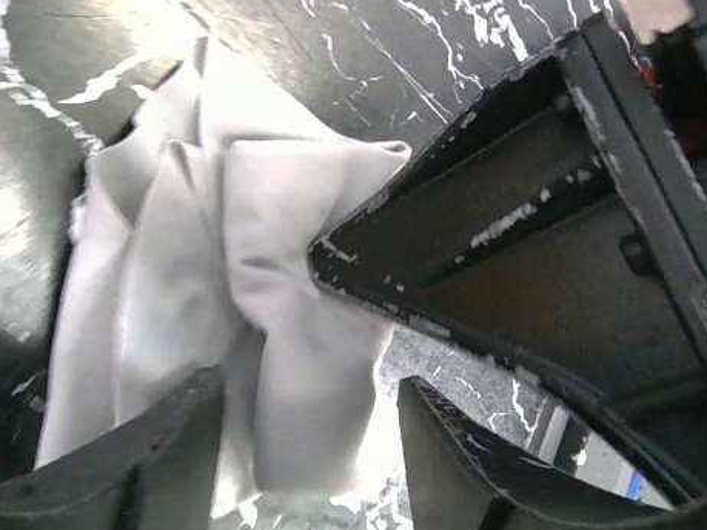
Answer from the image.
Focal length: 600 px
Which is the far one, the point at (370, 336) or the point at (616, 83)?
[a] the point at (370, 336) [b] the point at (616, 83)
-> a
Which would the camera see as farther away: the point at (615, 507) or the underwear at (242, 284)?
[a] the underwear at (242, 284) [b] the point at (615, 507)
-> a
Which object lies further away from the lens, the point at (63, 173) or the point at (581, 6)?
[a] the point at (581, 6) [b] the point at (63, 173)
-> a
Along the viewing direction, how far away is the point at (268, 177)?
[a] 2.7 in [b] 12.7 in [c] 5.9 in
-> c
